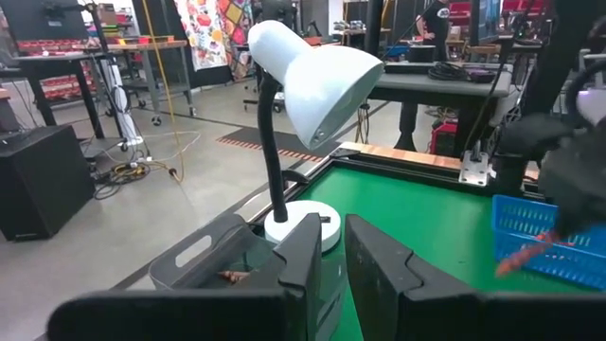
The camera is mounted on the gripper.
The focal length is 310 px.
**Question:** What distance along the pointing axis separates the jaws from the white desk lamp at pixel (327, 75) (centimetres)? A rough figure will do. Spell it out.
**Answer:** Twenty-three centimetres

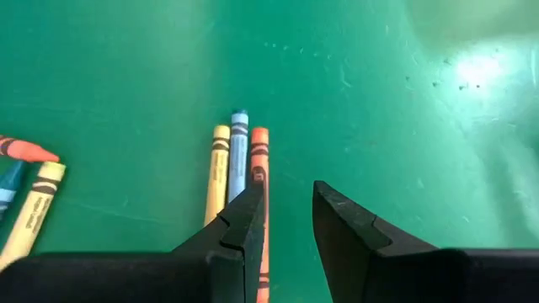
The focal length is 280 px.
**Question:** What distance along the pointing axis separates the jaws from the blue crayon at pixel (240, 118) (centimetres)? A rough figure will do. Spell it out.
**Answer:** Four centimetres

